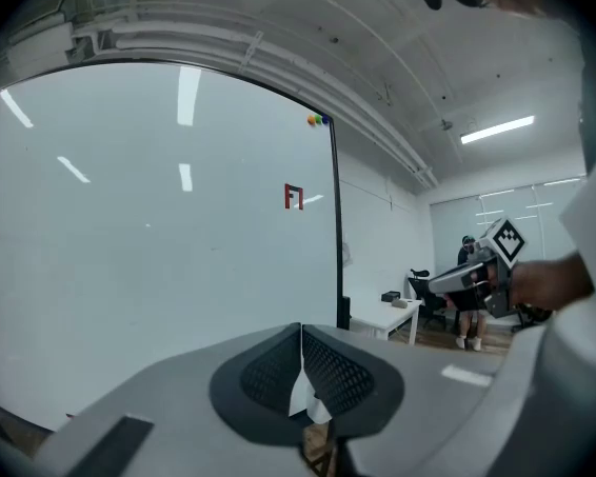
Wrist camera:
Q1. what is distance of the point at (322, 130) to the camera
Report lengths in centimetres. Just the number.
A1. 43.9

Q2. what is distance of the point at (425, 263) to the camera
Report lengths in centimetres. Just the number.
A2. 286.7

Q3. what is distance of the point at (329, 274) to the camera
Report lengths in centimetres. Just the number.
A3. 38.6

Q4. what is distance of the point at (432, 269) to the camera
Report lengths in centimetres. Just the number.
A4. 275.6

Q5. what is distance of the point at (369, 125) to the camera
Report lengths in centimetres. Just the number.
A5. 157.0

